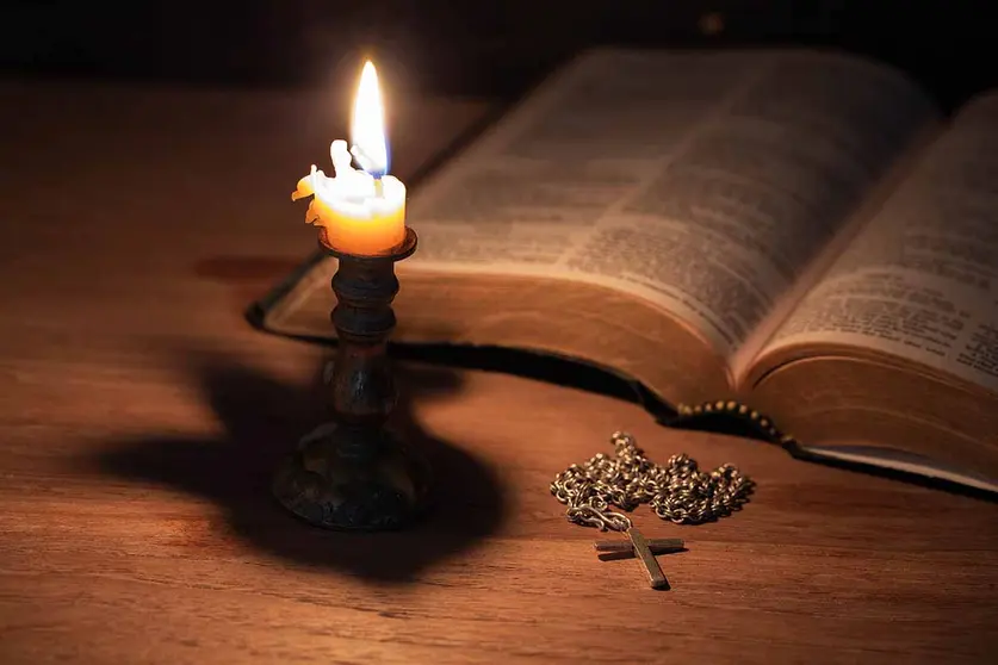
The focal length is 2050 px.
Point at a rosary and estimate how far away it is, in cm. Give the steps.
Position in the image: (651, 489)
Opposite edges: (558, 498), (747, 498)
Size in pixels = 747 − 558 = 189 px
Real size ≈ 4.9 cm
Distance from the camera = focal length × real size / size in pixels = 2050 × 4.9 / 189 = 53.1 cm
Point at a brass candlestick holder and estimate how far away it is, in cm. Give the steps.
Position in the image: (361, 411)
Opposite edges: (349, 528), (369, 256)
Size in pixels = √((369 − 349)² + (528 − 256)²) = 273 px
Real size ≈ 6.7 cm
Distance from the camera = focal length × real size / size in pixels = 2050 × 6.7 / 273 = 50.3 cm
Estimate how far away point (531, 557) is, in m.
0.505
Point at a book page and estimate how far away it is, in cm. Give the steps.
Position in the image: (673, 176)
Opposite edges: (411, 223), (934, 116)
Size in pixels = √((934 − 411)² + (223 − 116)²) = 534 px
Real size ≈ 16.9 cm
Distance from the camera = focal length × real size / size in pixels = 2050 × 16.9 / 534 = 64.9 cm
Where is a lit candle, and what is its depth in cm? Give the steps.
Position in the image: (363, 188)
Opposite edges: (353, 253), (367, 62)
Size in pixels = √((367 − 353)² + (253 − 62)²) = 192 px
Real size ≈ 4.4 cm
Distance from the camera = focal length × real size / size in pixels = 2050 × 4.4 / 192 = 47.0 cm
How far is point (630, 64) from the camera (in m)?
0.804
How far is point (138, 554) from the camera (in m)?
0.494
